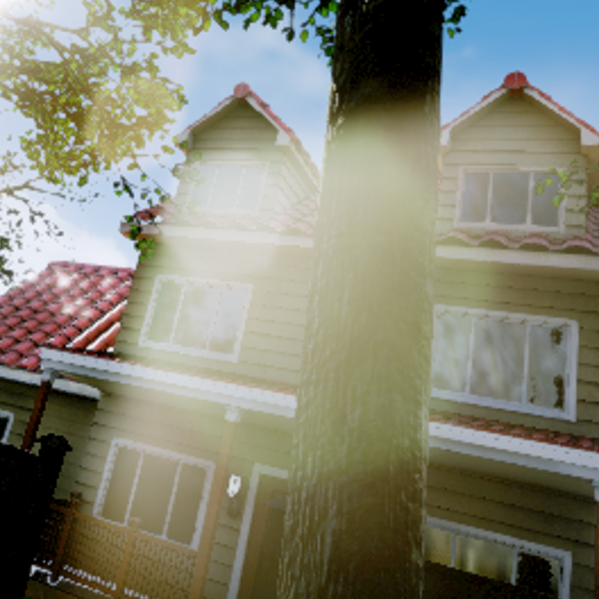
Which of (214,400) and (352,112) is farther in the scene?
(214,400)

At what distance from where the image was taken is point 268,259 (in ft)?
43.0

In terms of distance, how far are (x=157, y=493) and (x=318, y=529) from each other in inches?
397

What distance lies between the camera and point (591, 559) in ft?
34.6

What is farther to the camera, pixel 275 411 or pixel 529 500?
pixel 529 500

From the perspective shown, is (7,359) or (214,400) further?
(7,359)

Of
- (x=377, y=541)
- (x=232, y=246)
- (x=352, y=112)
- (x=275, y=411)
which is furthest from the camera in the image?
(x=232, y=246)

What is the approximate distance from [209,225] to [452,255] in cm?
450

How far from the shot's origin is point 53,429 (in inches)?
568

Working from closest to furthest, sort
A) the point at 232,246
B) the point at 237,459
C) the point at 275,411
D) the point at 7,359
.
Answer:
the point at 275,411
the point at 237,459
the point at 232,246
the point at 7,359

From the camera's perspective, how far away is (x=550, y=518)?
10.8 m

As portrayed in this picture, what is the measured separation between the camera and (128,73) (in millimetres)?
12396

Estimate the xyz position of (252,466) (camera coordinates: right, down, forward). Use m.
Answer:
(-0.81, 2.52, 12.11)

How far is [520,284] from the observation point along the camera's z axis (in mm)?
11735

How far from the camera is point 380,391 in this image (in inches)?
121

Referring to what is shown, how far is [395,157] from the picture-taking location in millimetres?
3303

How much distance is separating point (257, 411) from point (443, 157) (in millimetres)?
5483

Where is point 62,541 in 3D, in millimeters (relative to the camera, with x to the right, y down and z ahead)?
(-3407, 3362, 10679)

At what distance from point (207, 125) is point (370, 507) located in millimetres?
12331

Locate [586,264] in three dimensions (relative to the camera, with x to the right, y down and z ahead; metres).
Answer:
(3.91, -0.60, 11.06)

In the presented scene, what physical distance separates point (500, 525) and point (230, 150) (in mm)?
7649

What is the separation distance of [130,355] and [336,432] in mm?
10552

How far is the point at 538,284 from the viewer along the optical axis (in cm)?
1166
